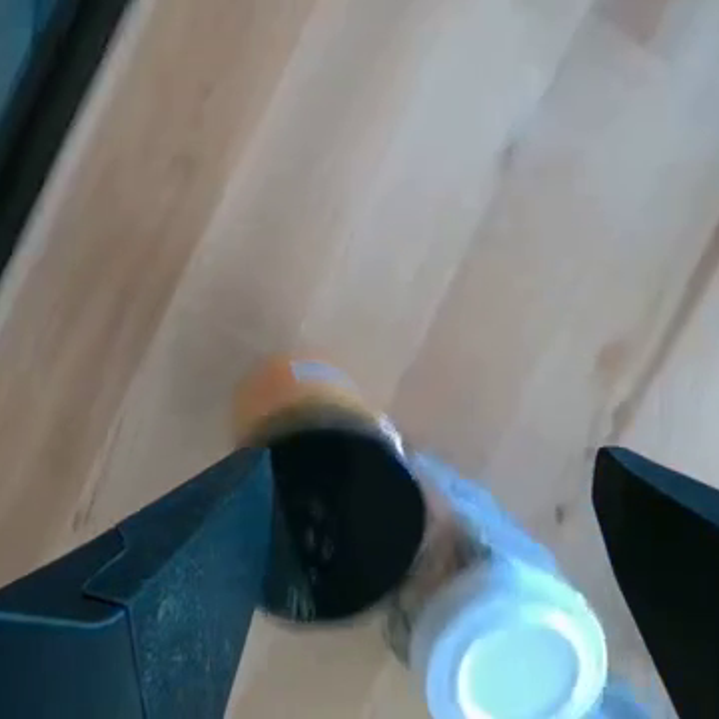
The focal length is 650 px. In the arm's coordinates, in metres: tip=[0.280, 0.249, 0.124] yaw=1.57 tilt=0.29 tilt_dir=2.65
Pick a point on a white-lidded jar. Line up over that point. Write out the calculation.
White-lidded jar: at (526, 650)
Where the gripper would land: (355, 373)
Error right in the picture ≈ 0.030 m
Error up in the picture ≈ -0.053 m
Picture right, in the arm's axes = (cos(yaw), sin(yaw)) = (cos(1.57), sin(1.57)) = (0.001, 1.000)
Picture up, in the arm's axes = (-sin(yaw), cos(yaw)) = (-1.000, 0.001)
Move = error right × picture right + error up × picture up = 0.030 × (0.001, 1.000) + (-0.053) × (-1.000, 0.001) = (0.053, 0.030) m
Target = tip + move = (0.280, 0.249) + (0.053, 0.030) = (0.333, 0.279) m
Length of the move = √(0.053² + 0.030²) = 0.061 m
Lined up before the move (within 0.02 m)? 0.061 ≥ 0.02, so no
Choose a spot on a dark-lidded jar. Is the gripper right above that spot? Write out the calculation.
Dark-lidded jar: at (332, 522)
Where the gripper would land: (355, 373)
Error right in the picture ≈ -0.016 m
Error up in the picture ≈ -0.017 m
Picture right, in the arm's axes = (cos(yaw), sin(yaw)) = (cos(1.57), sin(1.57)) = (0.001, 1.000)
Picture up, in the arm's axes = (-sin(yaw), cos(yaw)) = (-1.000, 0.001)
Move = error right × picture right + error up × picture up = -0.016 × (0.001, 1.000) + (-0.017) × (-1.000, 0.001) = (0.017, -0.016) m
Target = tip + move = (0.280, 0.249) + (0.017, -0.016) = (0.297, 0.233) m
Length of the move = √(0.017² + (-0.016)²) = 0.023 m
Lined up (within 0.02 m)? 0.023 ≥ 0.02, so no
